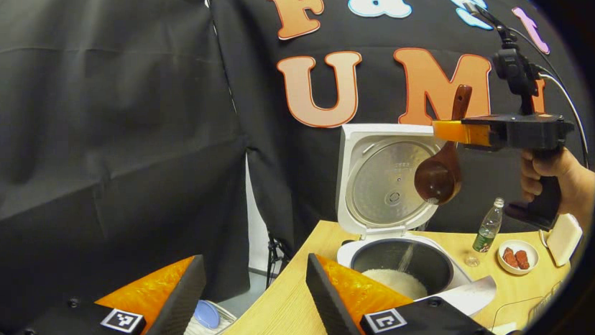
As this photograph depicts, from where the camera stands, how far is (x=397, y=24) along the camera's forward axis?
1.897 feet

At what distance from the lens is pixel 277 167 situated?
1026 millimetres

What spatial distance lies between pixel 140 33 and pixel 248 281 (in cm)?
151.1

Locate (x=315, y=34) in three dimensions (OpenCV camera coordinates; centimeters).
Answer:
(9.4, -55.0, 71.7)

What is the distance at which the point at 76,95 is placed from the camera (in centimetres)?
33.1

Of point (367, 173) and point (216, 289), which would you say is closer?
point (367, 173)

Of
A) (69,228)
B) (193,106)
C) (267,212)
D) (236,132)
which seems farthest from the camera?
(267,212)

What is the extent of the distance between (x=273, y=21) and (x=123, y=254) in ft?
3.56

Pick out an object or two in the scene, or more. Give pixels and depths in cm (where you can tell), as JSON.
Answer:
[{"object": "white rice cooker", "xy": [403, 250], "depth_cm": 45.2}, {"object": "glossy brown wooden spoon", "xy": [439, 175]}]

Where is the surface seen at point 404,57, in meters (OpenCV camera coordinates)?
(0.365, -0.389, 0.609)

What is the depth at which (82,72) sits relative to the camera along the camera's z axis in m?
0.34

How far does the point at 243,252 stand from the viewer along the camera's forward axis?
111.5cm

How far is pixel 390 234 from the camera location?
1.592 ft

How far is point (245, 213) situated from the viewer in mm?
1086

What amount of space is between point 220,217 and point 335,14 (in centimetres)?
101.3

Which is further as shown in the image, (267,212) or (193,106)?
(267,212)

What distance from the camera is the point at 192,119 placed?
2.347 ft

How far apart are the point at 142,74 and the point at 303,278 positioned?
0.81 metres
